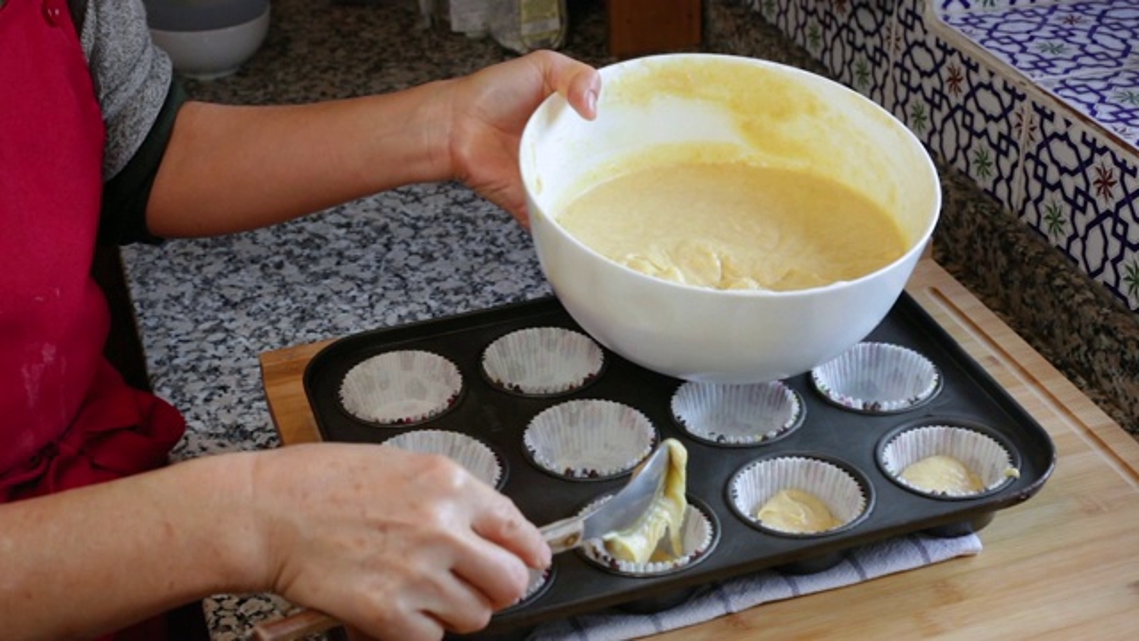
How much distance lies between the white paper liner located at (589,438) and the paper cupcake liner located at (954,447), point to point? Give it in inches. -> Roughly 7.5 inches.
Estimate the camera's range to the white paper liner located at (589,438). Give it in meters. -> It's roughly 1.134 meters from the lens.
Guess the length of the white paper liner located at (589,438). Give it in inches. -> About 2.8 inches, I think.
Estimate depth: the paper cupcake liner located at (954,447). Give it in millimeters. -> The camera is 1105 millimeters from the paper cupcake liner located at (954,447).
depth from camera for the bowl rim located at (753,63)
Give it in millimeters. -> Roughly 1171 millimeters from the viewpoint.
